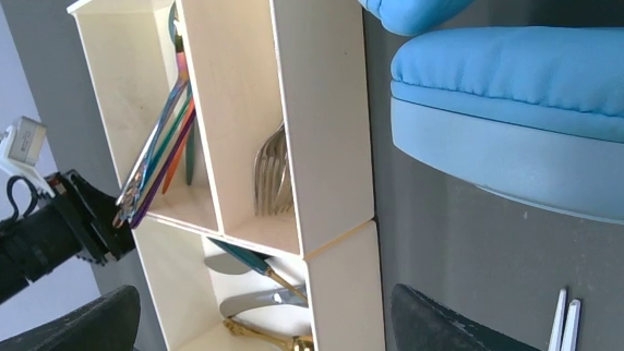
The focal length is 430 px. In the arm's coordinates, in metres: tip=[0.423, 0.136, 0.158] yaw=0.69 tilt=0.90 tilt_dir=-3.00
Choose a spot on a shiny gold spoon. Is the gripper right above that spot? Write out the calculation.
Shiny gold spoon: at (298, 348)
Spot straight below the gripper: (450, 196)
Gap right in the picture ≈ -0.100 m
Gap up in the picture ≈ -0.165 m
Picture right, in the arm's axes = (cos(yaw), sin(yaw)) = (cos(0.69), sin(0.69)) = (0.771, 0.637)
Picture up, in the arm's axes = (-sin(yaw), cos(yaw)) = (-0.637, 0.771)
Move = gap right × picture right + gap up × picture up = -0.100 × (0.771, 0.637) + (-0.165) × (-0.637, 0.771) = (0.028, -0.191) m
Target = tip + move = (0.423, 0.136) + (0.028, -0.191) = (0.451, -0.055) m
Distance to move = √(0.028² + (-0.191)²) = 0.193 m
Lined up (within 0.02 m)? 0.193 ≥ 0.02, so no
